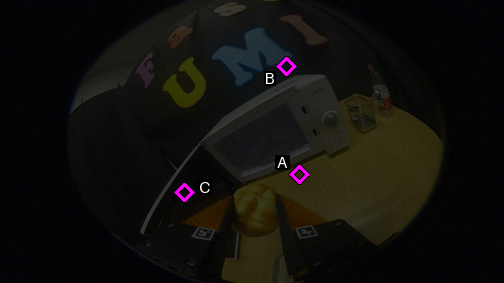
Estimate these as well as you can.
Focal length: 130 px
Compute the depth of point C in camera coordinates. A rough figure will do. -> 21 cm, roughly.
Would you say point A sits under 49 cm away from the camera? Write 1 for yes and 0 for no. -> 1
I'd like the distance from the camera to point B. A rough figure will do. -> Approximately 51 cm.
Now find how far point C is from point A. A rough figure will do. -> Somewhere around 31 cm.
